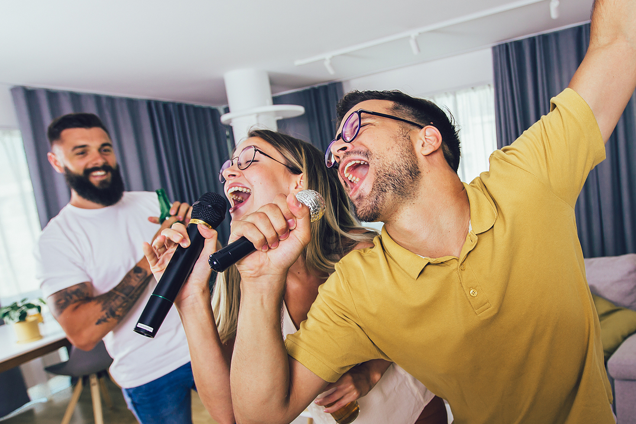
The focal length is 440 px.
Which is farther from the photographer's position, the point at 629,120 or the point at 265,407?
the point at 629,120

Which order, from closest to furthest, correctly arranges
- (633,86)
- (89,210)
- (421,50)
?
(633,86) → (89,210) → (421,50)

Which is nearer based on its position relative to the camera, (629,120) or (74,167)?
(74,167)

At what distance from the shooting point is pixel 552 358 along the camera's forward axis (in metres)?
0.93

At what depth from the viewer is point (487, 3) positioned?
131 inches

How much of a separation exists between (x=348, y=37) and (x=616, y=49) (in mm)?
3152

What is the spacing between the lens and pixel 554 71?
415 centimetres

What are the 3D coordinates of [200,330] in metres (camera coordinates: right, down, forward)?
(-0.28, 0.29, 1.09)

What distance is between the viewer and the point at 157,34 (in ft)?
11.1

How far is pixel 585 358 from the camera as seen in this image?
0.94 meters

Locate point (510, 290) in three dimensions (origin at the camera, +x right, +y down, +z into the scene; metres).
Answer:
(0.43, 0.17, 0.92)

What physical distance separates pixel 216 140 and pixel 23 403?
3630mm

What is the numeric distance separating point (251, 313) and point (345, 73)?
4672mm

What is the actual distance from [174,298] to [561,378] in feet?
2.93

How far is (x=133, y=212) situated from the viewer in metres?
2.21

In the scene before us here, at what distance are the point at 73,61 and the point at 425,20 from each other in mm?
2786

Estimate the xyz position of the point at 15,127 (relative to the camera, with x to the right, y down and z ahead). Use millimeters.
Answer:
(-2698, -749, 4474)

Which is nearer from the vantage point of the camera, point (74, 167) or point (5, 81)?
point (74, 167)

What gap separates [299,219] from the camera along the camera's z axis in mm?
958

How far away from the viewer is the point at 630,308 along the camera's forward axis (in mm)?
2245

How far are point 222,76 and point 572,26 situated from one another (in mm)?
3447

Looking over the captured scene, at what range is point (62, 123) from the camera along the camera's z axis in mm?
2219

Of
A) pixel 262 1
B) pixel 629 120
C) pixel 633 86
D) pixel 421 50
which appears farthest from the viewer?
pixel 421 50
